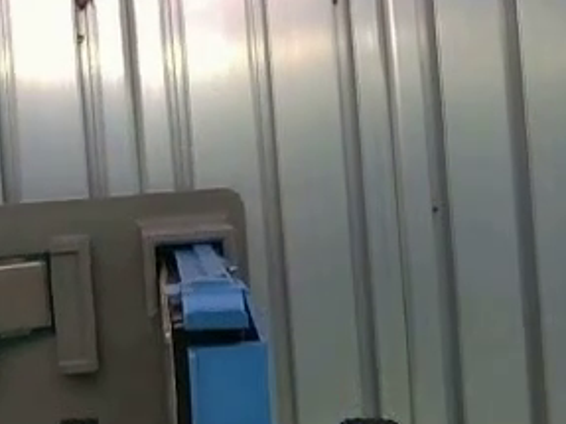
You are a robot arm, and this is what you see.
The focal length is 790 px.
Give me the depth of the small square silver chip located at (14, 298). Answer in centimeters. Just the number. 33.6
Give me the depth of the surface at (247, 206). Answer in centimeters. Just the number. 36.7
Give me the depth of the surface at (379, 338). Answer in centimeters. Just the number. 38.3
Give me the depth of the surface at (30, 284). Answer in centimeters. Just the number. 33.8
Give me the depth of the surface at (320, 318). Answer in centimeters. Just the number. 37.8
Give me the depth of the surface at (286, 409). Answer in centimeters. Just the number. 38.0
